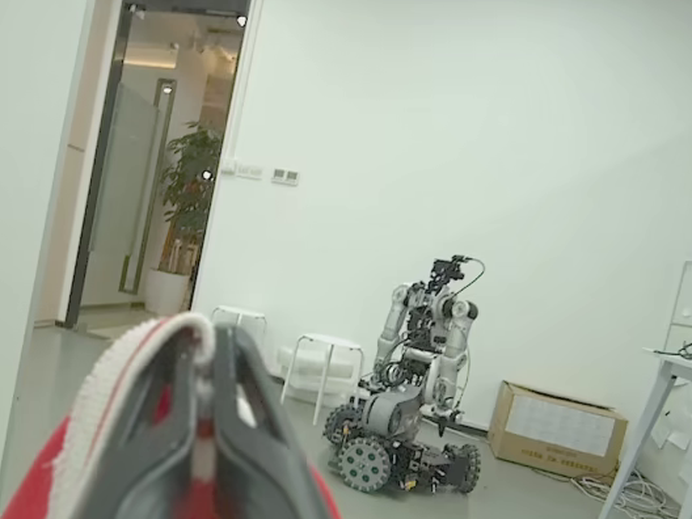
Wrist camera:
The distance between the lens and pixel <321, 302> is 371.6 cm.
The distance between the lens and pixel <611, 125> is 361.6 cm.
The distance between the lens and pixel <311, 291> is 372.3 cm.
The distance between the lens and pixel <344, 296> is 370.7 cm.
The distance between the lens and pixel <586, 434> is 351.2 cm.
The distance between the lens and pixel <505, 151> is 365.3 cm.
